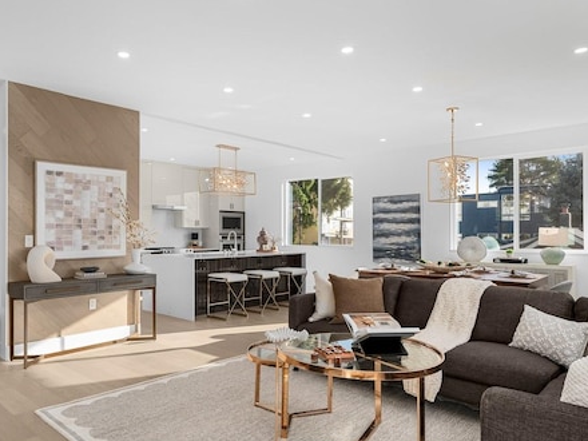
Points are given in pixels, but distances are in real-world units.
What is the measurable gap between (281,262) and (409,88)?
409cm

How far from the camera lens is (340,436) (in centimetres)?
272

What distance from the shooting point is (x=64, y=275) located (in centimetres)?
459

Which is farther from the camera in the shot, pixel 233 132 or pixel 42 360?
pixel 233 132

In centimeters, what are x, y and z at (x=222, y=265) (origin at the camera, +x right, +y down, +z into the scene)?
(-112, 70, 686)

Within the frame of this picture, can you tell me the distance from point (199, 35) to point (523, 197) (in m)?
5.78

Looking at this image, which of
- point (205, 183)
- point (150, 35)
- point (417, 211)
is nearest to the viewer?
point (150, 35)

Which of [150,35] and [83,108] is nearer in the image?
[150,35]

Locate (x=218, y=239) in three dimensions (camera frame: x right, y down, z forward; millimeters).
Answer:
(-1695, 433, 9806)

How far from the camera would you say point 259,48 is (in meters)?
3.63

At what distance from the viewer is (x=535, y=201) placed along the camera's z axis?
7092 millimetres

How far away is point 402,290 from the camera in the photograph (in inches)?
166

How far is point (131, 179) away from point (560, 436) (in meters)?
4.75

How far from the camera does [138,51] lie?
11.8 ft

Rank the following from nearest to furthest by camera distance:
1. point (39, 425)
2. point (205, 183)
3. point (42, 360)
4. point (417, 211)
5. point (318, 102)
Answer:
point (39, 425), point (42, 360), point (318, 102), point (417, 211), point (205, 183)

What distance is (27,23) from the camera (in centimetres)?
304

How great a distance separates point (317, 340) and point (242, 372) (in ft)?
3.91

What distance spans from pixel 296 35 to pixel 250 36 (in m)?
0.34

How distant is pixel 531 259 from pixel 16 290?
6853 mm

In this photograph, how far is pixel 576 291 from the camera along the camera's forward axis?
6.52m

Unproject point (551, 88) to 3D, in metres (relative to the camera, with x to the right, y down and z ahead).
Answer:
(2.66, -1.37, 4.96)

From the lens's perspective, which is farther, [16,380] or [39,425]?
[16,380]

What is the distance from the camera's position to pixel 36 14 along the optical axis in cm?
291
